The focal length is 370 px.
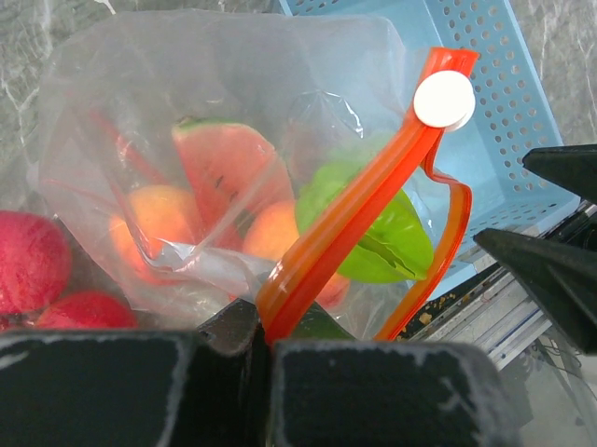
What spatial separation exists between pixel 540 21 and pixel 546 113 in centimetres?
19.6

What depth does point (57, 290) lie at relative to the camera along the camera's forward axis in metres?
0.26

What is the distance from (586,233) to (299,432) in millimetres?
558

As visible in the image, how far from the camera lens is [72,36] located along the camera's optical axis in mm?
311

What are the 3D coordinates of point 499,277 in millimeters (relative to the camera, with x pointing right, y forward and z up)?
(238, 427, -61)

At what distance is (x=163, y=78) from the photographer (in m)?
0.33

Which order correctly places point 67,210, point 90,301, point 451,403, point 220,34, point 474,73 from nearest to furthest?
point 451,403 → point 90,301 → point 67,210 → point 220,34 → point 474,73

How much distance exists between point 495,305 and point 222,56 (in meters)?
0.40

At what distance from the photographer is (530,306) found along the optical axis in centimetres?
43.4

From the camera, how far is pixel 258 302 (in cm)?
9.6

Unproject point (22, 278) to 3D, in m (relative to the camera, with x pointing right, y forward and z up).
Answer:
(-0.180, 0.236, -0.035)

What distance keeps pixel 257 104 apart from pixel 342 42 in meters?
0.11

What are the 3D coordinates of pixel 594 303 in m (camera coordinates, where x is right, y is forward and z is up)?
(0.144, 0.175, -0.038)

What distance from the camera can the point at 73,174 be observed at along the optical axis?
30.3 cm

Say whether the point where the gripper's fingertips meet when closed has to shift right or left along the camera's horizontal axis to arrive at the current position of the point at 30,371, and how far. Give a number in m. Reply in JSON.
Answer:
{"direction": "left", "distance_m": 0.026}

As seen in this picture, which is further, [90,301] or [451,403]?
[90,301]

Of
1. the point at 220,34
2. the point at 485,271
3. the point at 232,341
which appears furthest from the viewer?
the point at 485,271

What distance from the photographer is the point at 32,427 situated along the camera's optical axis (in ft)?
0.10

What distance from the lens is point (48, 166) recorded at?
302 mm

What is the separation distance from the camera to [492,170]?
0.42 m

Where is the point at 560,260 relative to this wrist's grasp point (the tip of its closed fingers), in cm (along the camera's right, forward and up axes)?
(12.5, 2.5, 0.2)

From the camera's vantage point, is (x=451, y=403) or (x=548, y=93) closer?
(x=451, y=403)

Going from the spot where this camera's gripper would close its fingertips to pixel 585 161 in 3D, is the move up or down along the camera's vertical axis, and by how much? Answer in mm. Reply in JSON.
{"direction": "up", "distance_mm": 55}

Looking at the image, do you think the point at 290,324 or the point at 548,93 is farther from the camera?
the point at 548,93

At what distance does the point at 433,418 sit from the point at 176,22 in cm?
38.8

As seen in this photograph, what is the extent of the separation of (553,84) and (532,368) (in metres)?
0.79

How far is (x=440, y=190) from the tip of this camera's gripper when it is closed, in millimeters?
301
